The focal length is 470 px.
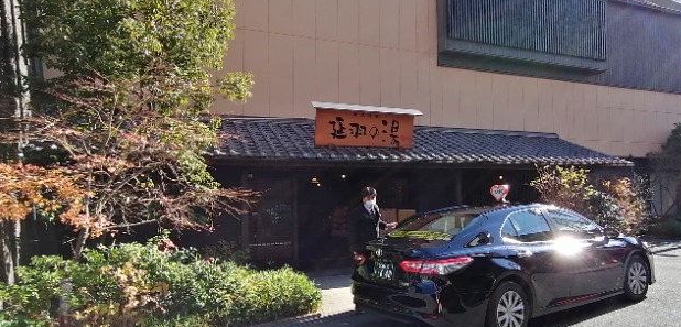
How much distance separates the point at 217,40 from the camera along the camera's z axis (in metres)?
7.30

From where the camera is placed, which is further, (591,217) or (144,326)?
(591,217)

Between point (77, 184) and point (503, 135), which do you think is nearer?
point (77, 184)

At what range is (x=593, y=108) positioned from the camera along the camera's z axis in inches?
595

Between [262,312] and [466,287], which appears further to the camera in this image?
[262,312]

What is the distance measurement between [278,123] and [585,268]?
277 inches

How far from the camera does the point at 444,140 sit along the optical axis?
11628 millimetres

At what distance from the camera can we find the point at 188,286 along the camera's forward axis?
18.5 ft

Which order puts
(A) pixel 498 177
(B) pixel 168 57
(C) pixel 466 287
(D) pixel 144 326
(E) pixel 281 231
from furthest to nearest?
1. (A) pixel 498 177
2. (E) pixel 281 231
3. (B) pixel 168 57
4. (D) pixel 144 326
5. (C) pixel 466 287

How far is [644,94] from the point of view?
642 inches

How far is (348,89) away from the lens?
1153 cm

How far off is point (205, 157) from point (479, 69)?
8407mm

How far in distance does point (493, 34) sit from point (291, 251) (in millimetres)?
8106

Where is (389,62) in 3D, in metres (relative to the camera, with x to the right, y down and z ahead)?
(1.26, -2.57, 12.02)

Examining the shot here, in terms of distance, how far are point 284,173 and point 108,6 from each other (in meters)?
4.85

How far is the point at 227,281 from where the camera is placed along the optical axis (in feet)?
19.2

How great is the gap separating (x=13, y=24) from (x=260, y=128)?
4.31m

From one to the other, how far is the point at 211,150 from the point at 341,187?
12.0ft

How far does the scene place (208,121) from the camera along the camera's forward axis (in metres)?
8.13

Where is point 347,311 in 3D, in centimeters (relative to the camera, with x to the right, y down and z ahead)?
(10, 199, 628)

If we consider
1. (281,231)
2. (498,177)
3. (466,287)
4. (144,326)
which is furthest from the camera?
(498,177)

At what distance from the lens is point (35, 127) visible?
20.2ft

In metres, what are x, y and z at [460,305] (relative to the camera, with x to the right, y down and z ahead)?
(1.13, 1.34, 4.31)
